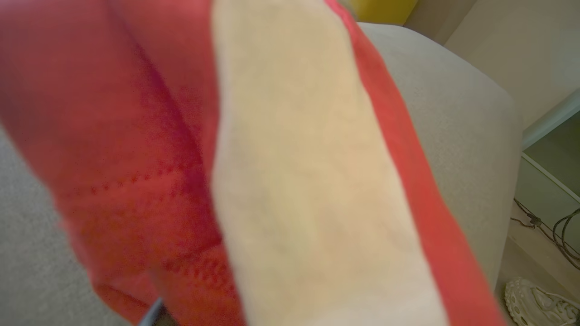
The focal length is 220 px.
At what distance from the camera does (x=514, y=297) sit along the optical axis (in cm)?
56.9

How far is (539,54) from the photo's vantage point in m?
0.831
